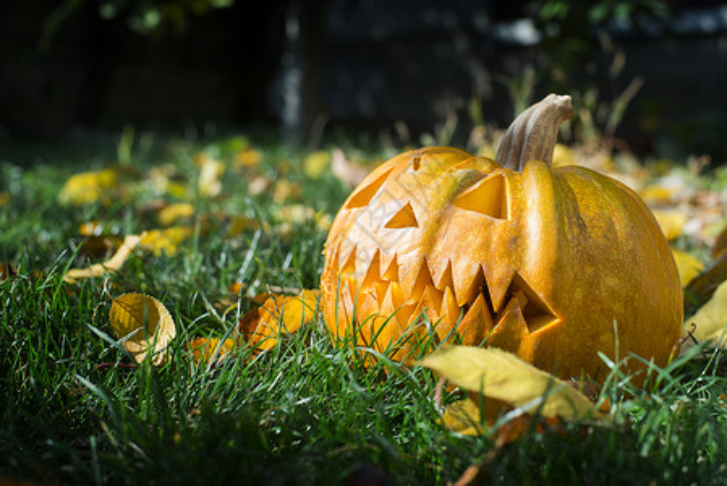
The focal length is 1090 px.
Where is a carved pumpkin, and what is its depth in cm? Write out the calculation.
Position in the image: (502, 258)
Edges: (327, 238), (677, 274)
Size in pixels = sqrt((677 - 327)^2 + (274 - 238)^2) = 352 px
Physical size ≈ 24.6 cm
Distance from the camera = focal length * physical size / size in pixels = 1090 * 24.6 / 352 = 76.2 cm
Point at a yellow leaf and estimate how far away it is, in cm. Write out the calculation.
Position in the image: (509, 381)
Edges: (429, 355), (599, 413)
Size in pixels = sqrt((599 - 429)^2 + (413 - 355)^2) = 180 px
Physical size ≈ 10.6 cm
Distance from the camera = focal length * physical size / size in pixels = 1090 * 10.6 / 180 = 64.2 cm
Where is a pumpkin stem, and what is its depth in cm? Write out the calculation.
Position in the image: (535, 133)
Edges: (504, 166), (569, 96)
Size in pixels = sqrt((569 - 504)^2 + (166 - 96)^2) = 96 px
Physical size ≈ 7.2 cm
Distance from the camera = focal length * physical size / size in pixels = 1090 * 7.2 / 96 = 81.8 cm
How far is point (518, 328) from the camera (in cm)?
74.0
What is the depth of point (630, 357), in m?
0.742
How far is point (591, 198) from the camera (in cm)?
77.2
